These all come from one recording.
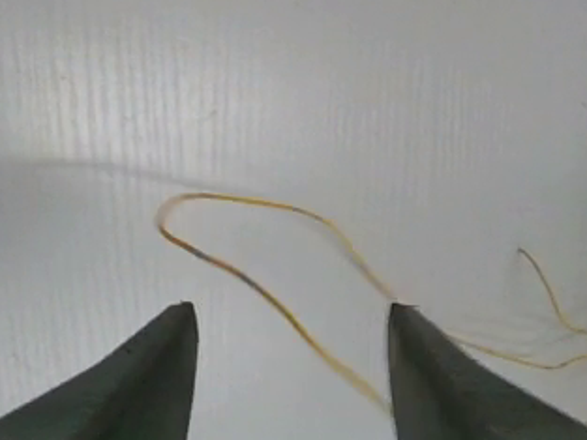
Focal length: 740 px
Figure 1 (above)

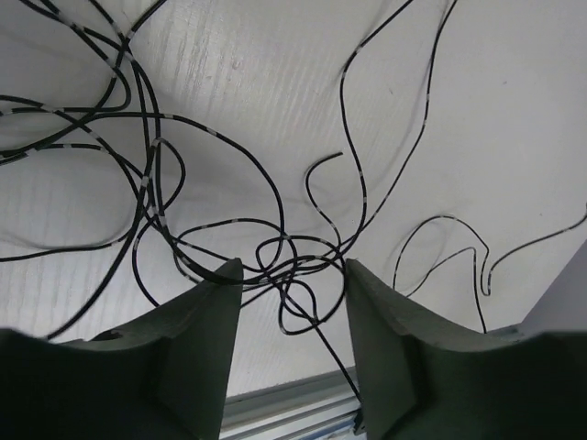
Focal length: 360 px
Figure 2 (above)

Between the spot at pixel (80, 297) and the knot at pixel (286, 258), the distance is 10 cm.
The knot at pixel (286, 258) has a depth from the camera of 21 cm.
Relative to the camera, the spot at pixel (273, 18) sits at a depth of 13 cm.
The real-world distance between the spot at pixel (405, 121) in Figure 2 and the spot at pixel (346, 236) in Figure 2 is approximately 8 cm.
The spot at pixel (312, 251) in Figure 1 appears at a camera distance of 30 cm.
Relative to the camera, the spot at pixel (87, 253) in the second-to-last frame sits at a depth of 25 cm.
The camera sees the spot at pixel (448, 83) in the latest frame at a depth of 19 cm.
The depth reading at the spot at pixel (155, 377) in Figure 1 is 11 cm.
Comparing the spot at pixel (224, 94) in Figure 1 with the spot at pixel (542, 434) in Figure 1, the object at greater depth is the spot at pixel (224, 94) in Figure 1.
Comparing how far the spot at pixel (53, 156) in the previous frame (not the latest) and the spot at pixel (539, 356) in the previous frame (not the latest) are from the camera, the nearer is the spot at pixel (53, 156) in the previous frame (not the latest).
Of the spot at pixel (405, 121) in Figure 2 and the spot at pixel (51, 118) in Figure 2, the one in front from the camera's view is the spot at pixel (51, 118) in Figure 2.
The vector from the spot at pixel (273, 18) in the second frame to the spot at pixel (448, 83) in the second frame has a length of 11 cm.
